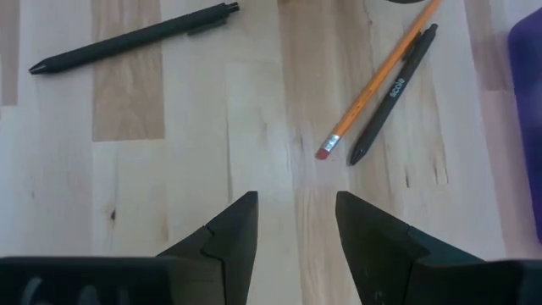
Operator: How far off is the orange pencil at pixel x=378, y=80 from the hand's fingertips?
Robot: around 15.3 cm
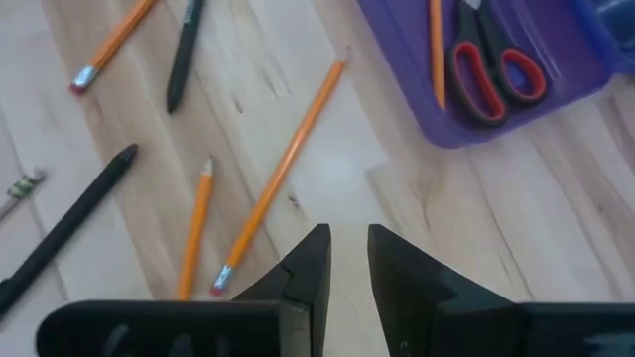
Operator: How far off is the red-handled scissors at pixel x=494, y=67 from the hand's fingertips?
Robot: around 20.3 cm
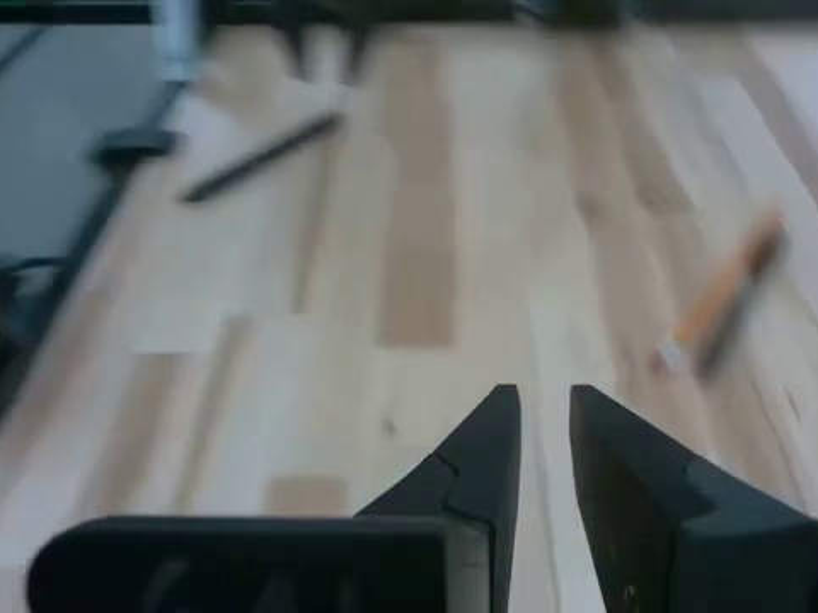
Operator: How far off is the pencil at pixel x=720, y=309 from the hand's fingertips?
Robot: around 26.2 cm
